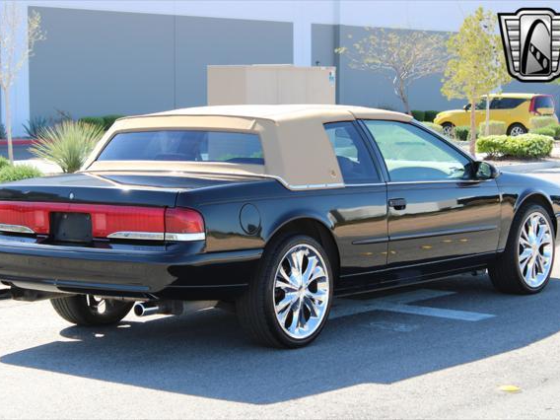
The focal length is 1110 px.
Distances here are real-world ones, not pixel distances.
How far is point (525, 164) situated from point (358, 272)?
20856 millimetres

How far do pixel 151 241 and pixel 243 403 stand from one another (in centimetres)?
122

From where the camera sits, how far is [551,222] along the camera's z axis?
31.1 ft

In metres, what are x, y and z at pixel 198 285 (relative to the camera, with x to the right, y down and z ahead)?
(-0.49, 0.45, 6.65)

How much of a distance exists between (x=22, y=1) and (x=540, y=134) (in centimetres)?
1673

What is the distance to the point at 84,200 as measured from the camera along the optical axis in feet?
22.4

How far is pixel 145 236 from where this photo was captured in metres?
6.63

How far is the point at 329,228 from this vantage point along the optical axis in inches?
292

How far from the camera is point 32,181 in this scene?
7.30 metres

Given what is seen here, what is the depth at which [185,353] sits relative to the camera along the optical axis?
23.5ft

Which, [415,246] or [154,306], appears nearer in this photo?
[154,306]

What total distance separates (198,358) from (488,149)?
23.3 m

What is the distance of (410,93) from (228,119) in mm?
41320

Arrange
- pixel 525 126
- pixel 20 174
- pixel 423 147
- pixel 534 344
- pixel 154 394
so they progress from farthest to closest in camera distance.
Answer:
pixel 525 126 → pixel 20 174 → pixel 423 147 → pixel 534 344 → pixel 154 394

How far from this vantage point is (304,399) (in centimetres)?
607

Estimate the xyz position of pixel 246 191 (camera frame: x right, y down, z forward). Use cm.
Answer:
(-20, -11, 691)

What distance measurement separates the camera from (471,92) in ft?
97.5

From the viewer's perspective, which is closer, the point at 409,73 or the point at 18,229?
the point at 18,229

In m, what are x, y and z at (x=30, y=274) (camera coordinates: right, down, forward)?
(-1.56, 0.40, 6.94)

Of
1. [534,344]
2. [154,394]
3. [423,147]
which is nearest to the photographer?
[154,394]

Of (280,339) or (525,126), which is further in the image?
(525,126)

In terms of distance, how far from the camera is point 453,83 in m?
30.5

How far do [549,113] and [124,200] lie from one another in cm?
3311
